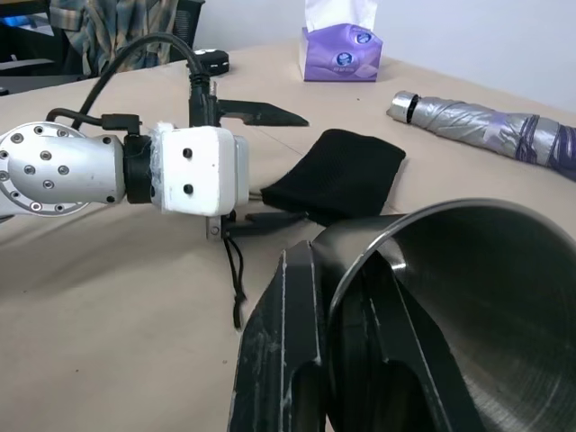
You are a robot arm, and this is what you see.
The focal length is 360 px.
What distance is the spot at x=541, y=349 from the camera at (cm)? No need to be exact. Tell me briefly.
=> 9cm from the camera.
Is the spot at x=405, y=317 more than 14cm from where the picture was taken? True or false?
=> false
how about the spot at x=340, y=207, is it farther than 13cm from the camera
True or false?
=> true
The spot at x=447, y=278 further away than the spot at x=377, y=326? True or false?
=> true
I'd like the distance from the camera to the spot at x=159, y=262. Report lengths in cm. No need to be exact. Tell me briefly.
=> Somewhere near 27cm.
What's the camera's distance to the spot at x=112, y=300 (cm)? No need to be exact. Tell me briefly.
=> Roughly 24cm from the viewpoint.
how far is the spot at x=159, y=262 from the spot at x=541, y=349 in real life
Report lengths in cm. No need to be exact. Tell me briefly.
=> That's roughly 24cm.
What's the 3D distance the spot at x=405, y=317 to the spot at x=340, y=207 (cm)? No need to be exact. Tell me briefly.
=> I get 25cm.
